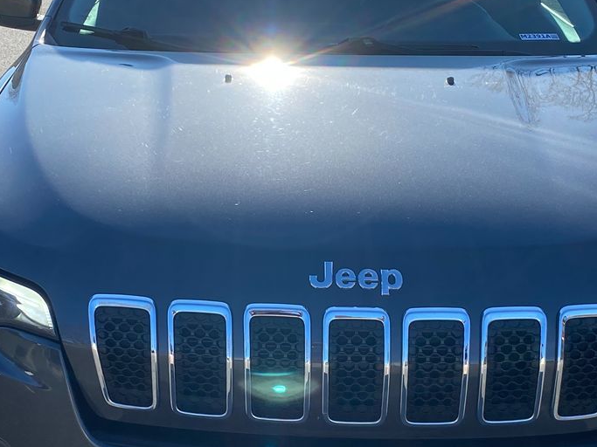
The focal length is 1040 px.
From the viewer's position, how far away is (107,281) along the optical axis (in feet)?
6.42

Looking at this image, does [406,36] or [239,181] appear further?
[406,36]

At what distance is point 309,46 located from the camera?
3092 mm

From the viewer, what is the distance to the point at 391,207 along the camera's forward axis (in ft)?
6.94

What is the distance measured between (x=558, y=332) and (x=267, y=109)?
976 mm

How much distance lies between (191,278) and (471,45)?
1545mm

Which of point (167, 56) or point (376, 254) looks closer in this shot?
point (376, 254)

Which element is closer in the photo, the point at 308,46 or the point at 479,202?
the point at 479,202

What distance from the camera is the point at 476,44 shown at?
3.15 metres

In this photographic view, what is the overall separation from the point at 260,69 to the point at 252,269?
1.06 metres

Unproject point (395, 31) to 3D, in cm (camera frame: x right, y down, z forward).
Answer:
(30, -59, 319)

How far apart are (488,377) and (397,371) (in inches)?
6.7

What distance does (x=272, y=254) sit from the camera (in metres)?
1.98

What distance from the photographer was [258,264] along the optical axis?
1961 mm

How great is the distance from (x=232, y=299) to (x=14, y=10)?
2.17 m

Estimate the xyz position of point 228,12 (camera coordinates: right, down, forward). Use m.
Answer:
(-0.22, -0.66, 3.25)

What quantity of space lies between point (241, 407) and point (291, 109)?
2.98 feet

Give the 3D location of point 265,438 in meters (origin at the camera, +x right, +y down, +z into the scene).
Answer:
(-0.06, 0.40, 1.95)

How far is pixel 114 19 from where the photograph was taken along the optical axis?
3251 millimetres

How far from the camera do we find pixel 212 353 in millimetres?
1920

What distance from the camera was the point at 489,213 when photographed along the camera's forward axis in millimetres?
2101
